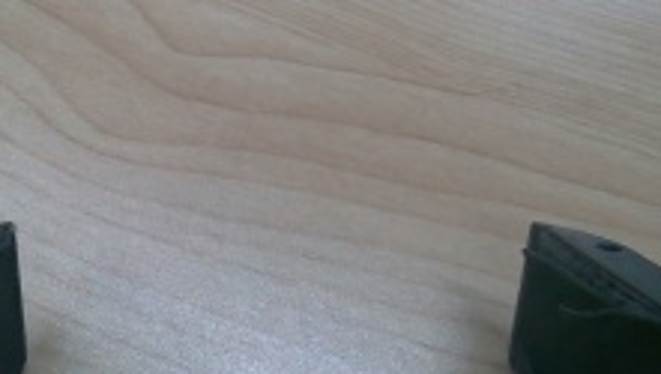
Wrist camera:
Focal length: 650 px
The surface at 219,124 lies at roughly 12.4 cm from the camera.
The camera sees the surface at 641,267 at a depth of 8.2 cm.
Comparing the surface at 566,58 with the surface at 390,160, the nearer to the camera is the surface at 390,160.
